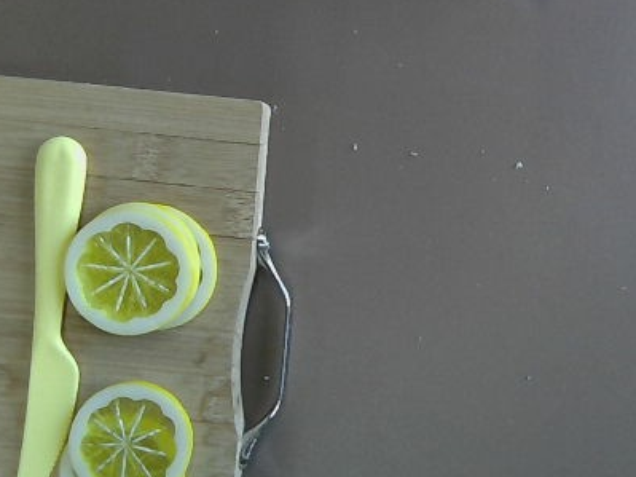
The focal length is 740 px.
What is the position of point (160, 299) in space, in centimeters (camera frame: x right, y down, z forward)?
(-7.1, 2.7, 34.4)

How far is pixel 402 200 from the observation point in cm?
35.9

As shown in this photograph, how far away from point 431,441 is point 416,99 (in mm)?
170

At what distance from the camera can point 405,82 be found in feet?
1.160

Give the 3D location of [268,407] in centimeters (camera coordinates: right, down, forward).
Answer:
(-2.4, 8.4, 37.3)

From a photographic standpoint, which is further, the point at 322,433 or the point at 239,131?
the point at 322,433

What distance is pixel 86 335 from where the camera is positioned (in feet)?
1.180

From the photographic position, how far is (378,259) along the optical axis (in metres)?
0.363

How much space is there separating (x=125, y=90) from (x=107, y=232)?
0.067m

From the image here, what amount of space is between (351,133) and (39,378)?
187 mm

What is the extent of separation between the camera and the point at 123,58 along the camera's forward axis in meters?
0.364

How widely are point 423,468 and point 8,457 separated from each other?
7.92 inches

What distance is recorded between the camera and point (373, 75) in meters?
0.355

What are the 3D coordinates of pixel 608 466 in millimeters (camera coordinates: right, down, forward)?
(146, 115, 362)

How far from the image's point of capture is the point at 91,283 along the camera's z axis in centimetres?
34.6

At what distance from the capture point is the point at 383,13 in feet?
1.153

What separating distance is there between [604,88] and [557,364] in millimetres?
138

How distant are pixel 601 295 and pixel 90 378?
0.823 feet

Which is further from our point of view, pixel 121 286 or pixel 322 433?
pixel 322 433

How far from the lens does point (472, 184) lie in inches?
13.99
